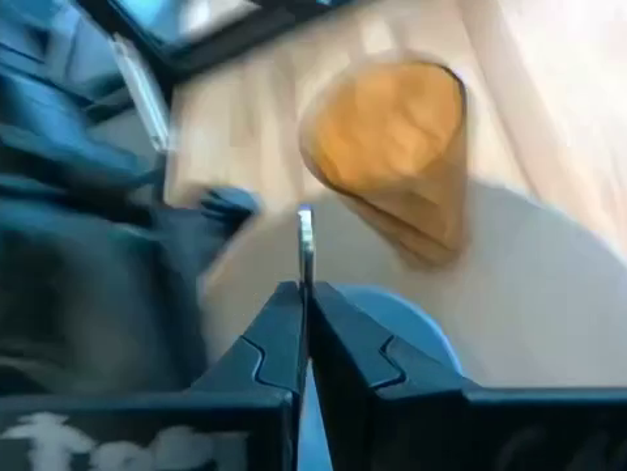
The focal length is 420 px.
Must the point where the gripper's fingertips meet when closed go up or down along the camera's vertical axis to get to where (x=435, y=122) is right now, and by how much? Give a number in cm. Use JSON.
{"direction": "up", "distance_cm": 8.4}

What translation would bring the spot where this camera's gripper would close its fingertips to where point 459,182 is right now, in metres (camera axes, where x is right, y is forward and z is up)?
(0.078, 0.129, 0.047)

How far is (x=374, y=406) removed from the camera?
62mm

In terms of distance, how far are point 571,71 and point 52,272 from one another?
0.414 meters

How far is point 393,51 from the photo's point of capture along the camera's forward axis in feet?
1.511

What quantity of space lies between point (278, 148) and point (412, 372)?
0.426 m

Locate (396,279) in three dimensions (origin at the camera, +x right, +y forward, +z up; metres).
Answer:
(0.067, 0.359, -0.036)

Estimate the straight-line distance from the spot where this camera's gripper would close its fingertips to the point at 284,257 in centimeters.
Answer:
30.2

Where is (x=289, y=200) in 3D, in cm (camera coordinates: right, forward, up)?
(-2.6, 43.7, 3.6)

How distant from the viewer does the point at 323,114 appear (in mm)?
257

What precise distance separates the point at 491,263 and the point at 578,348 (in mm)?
77

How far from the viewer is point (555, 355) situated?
0.972 ft

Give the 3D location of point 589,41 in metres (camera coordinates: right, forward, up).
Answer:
(0.230, 0.376, 0.162)

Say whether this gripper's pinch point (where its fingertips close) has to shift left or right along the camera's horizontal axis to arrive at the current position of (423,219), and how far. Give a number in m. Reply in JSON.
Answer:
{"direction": "right", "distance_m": 0.061}

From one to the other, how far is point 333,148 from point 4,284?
19.9 cm

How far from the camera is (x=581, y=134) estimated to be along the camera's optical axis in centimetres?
34.8

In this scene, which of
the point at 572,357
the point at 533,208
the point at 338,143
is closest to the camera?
the point at 338,143

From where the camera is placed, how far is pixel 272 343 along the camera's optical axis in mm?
72

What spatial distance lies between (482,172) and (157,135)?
0.404 meters

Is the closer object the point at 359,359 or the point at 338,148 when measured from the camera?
the point at 359,359

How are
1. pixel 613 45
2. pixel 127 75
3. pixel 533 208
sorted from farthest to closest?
pixel 127 75
pixel 613 45
pixel 533 208

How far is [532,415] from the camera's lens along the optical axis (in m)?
0.037

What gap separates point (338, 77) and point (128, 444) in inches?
19.16

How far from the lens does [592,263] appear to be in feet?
1.014

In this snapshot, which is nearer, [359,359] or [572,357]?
[359,359]

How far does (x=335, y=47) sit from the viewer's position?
50.0 cm

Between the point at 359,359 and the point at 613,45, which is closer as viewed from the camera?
the point at 359,359
